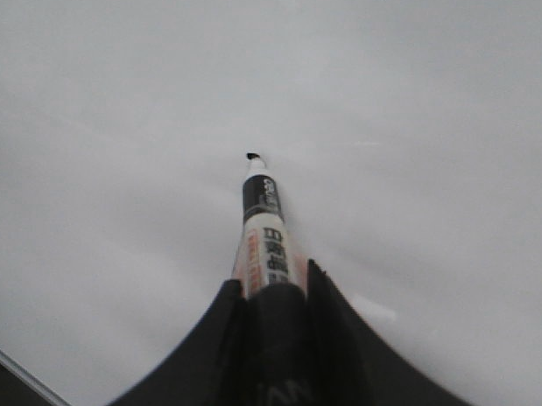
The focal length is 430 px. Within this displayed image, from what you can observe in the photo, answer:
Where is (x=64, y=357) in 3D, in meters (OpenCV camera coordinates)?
(-0.173, 0.129, 0.366)

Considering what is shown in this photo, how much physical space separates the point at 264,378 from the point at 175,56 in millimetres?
185

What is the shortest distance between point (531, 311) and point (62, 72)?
262mm

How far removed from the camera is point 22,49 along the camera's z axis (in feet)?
0.840

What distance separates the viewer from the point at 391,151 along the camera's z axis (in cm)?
17.9

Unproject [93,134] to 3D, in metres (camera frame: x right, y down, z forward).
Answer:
(-0.104, -0.040, 0.253)

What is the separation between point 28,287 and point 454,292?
31.9 cm

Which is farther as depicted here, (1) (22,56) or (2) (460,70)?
(1) (22,56)

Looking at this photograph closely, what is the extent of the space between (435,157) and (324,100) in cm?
5.3

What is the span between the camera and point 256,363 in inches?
3.10

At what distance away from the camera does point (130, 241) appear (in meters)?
0.268

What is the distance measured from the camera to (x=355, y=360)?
0.075m

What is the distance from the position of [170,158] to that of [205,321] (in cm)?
16.0

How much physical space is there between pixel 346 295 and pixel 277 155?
0.075 meters

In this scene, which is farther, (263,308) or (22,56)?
(22,56)

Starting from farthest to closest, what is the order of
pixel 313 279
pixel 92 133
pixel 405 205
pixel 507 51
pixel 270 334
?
pixel 92 133 > pixel 405 205 > pixel 507 51 > pixel 313 279 > pixel 270 334

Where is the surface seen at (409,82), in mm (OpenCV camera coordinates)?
(55, -48, 171)

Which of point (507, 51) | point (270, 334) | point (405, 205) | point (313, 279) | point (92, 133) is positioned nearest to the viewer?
point (270, 334)

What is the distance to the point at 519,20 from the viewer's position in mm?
150

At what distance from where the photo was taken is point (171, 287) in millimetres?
268

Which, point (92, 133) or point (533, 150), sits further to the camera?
point (92, 133)

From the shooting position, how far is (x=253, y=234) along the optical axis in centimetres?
14.5

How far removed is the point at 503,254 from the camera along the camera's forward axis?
17.0 centimetres
